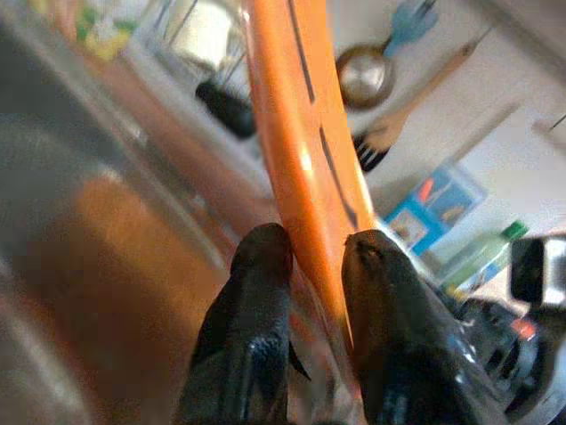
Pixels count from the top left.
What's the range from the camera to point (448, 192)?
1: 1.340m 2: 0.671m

2

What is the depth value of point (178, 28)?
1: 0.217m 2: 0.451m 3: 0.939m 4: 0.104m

2

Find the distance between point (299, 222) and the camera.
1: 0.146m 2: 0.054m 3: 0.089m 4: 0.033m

3

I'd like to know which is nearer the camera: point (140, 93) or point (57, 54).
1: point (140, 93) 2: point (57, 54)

2

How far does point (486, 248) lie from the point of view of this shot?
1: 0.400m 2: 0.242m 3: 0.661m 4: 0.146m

3

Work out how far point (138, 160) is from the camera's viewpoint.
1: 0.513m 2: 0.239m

2

